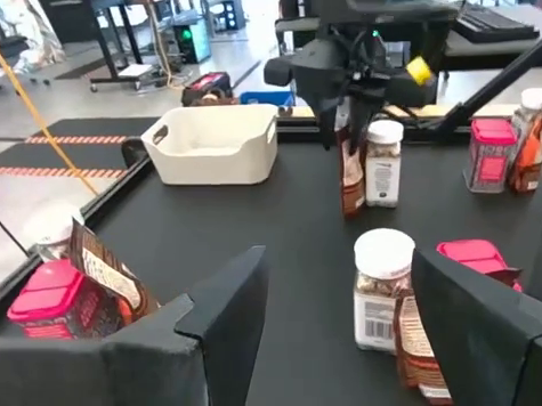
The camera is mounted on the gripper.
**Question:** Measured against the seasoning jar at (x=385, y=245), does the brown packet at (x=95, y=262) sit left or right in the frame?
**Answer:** left

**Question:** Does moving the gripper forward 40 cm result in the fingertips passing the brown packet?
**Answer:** yes

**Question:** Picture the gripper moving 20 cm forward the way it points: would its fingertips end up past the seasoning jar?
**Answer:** yes

